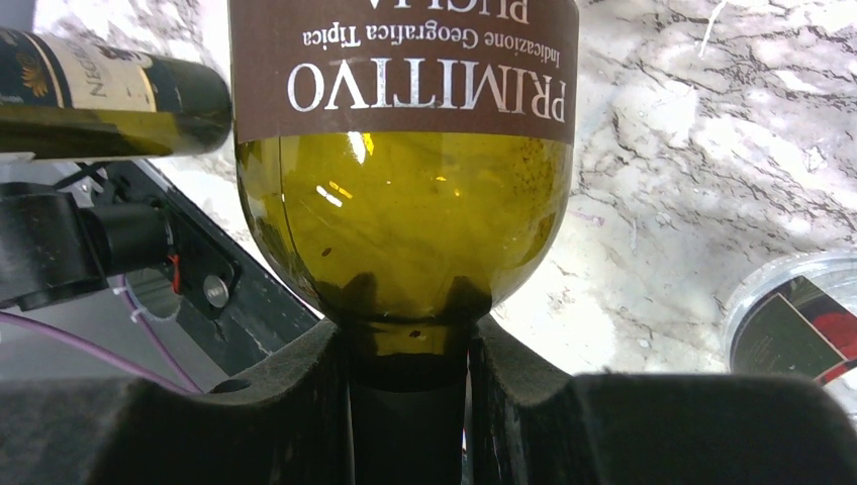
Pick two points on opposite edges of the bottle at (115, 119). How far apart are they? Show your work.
Actual size ≈ 7.0 cm
Edges: (115, 49), (115, 159)
Size in the image = 159 − 49 = 110 px
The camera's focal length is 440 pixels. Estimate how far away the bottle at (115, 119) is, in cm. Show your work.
Distance = focal length × actual size / size in the image = 440 × 7.0 / 110 = 28.0 cm
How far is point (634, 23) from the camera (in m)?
0.224
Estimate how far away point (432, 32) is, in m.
0.065
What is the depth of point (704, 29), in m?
0.212
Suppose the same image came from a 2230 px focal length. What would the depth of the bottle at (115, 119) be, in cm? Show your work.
Distance = focal length × actual size / size in the image = 2230 × 7.0 / 110 = 141.9 cm
